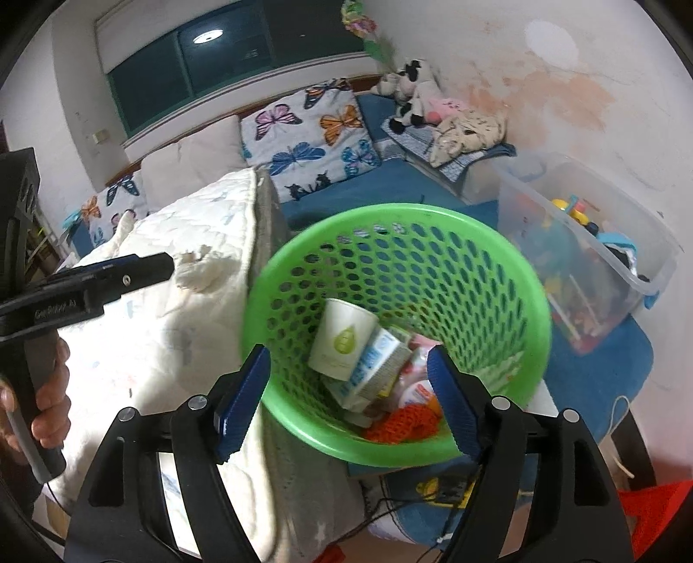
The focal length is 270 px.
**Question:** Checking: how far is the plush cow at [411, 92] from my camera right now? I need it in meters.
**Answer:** Roughly 0.959m

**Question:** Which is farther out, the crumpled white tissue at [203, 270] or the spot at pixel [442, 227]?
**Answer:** The spot at pixel [442, 227]

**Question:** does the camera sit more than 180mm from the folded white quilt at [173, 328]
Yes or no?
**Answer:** Yes

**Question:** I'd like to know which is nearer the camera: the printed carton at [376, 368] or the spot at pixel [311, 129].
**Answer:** The printed carton at [376, 368]

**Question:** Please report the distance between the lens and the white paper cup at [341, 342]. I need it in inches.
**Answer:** Roughly 11.2in

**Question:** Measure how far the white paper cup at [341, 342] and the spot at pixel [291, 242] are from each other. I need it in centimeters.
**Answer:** Roughly 12.1cm

